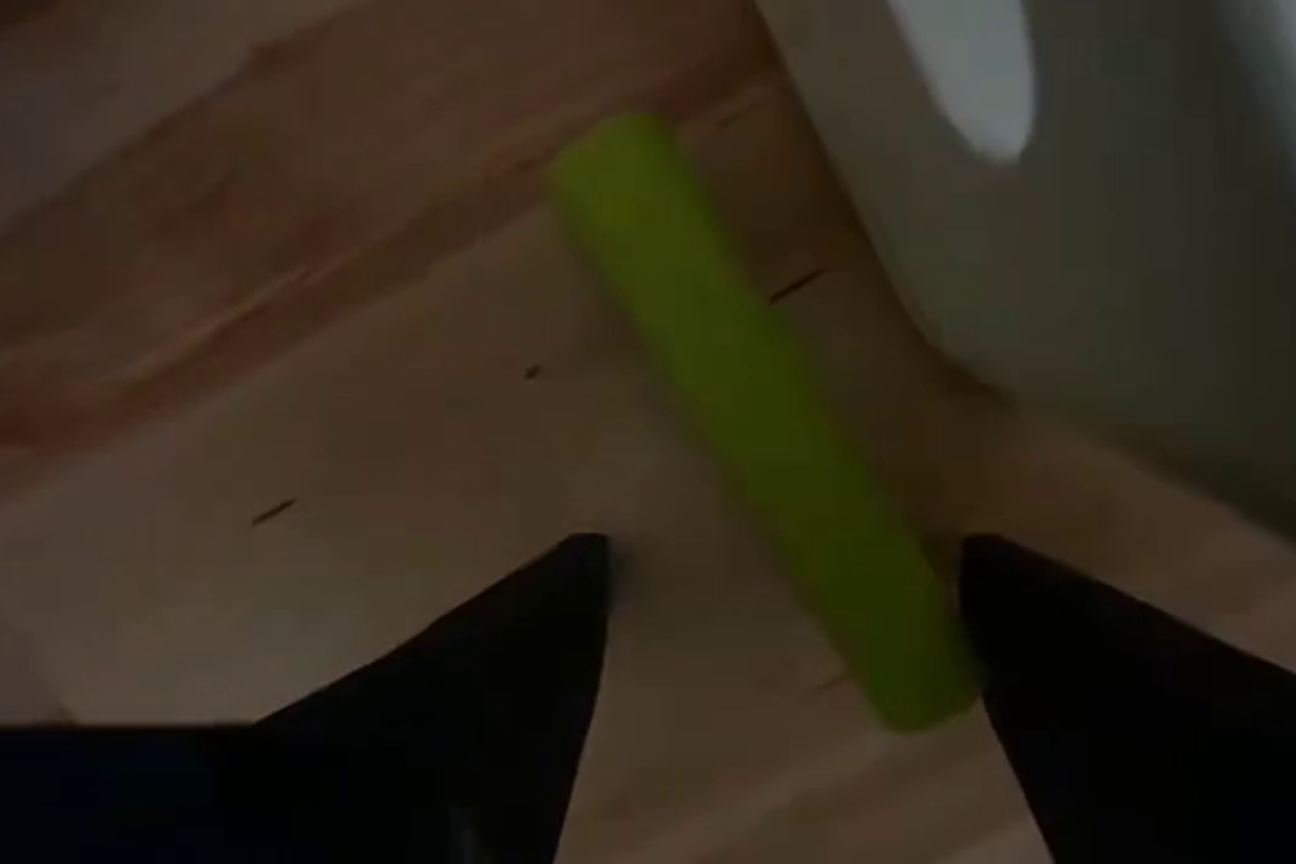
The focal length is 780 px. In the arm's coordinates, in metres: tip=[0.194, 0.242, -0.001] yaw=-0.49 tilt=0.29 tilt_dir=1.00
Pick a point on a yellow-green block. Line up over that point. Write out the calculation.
Yellow-green block: at (750, 411)
Going straight down, the gripper lands at: (790, 574)
Offset right in the image ≈ -0.007 m
Offset up in the image ≈ 0.024 m
Image right, in the arm's axes = (cos(yaw), sin(yaw)) = (cos(-0.49), sin(-0.49)) = (0.882, -0.471)
Image up, in the arm's axes = (-sin(yaw), cos(yaw)) = (0.471, 0.882)
Move = offset right × image right + offset up × image up = -0.007 × (0.882, -0.471) + 0.024 × (0.471, 0.882) = (0.005, 0.024) m
Target = tip + move = (0.194, 0.242) + (0.005, 0.024) = (0.199, 0.266) m
Length of the move = √(0.005² + 0.024²) = 0.025 m
Lined up already (within 0.02 m)? 0.025 ≥ 0.02, so no
